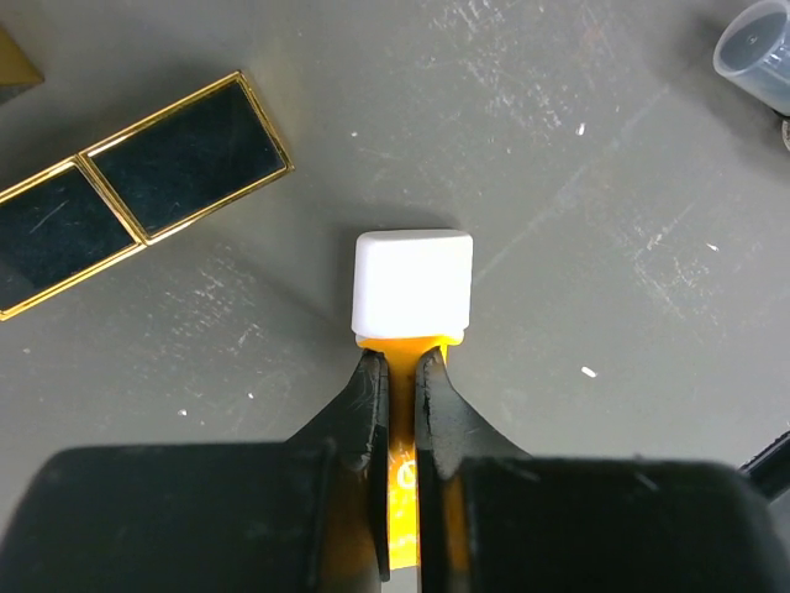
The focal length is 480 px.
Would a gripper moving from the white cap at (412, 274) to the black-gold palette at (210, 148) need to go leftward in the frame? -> yes
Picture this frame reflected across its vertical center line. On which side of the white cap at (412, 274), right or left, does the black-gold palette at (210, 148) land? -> right
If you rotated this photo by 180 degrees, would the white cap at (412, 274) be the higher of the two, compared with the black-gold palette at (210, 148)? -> yes
